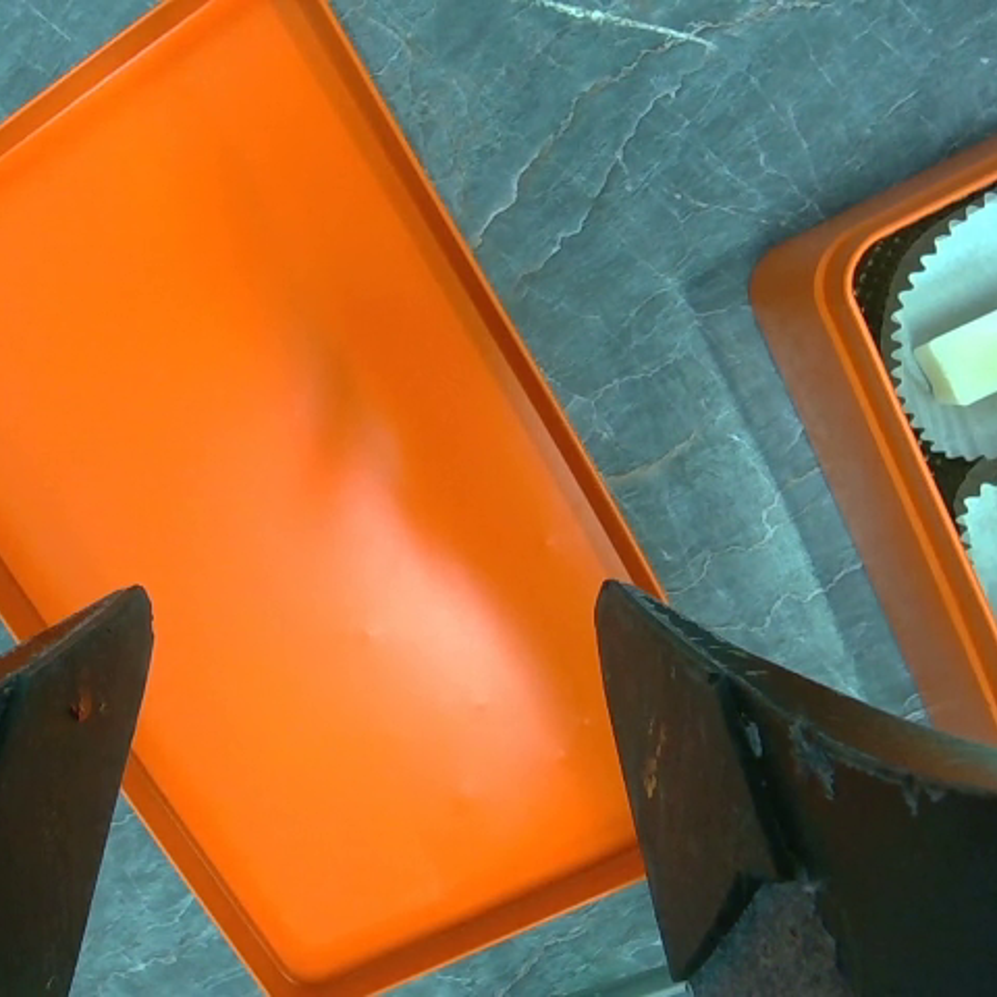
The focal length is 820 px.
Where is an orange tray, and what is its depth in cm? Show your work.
Position in the image: (183, 343)
Endpoints: (23, 108), (573, 904)
Apparent size = sqrt((573 - 23)**2 + (904 - 108)**2) = 968 px
Real size ~ 33.2 cm
Distance from the camera = focal length * real size / apparent size = 820 * 33.2 / 968 = 28.1 cm
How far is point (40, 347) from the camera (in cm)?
27.6
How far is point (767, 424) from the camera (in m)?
0.26
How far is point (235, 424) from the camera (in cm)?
27.5
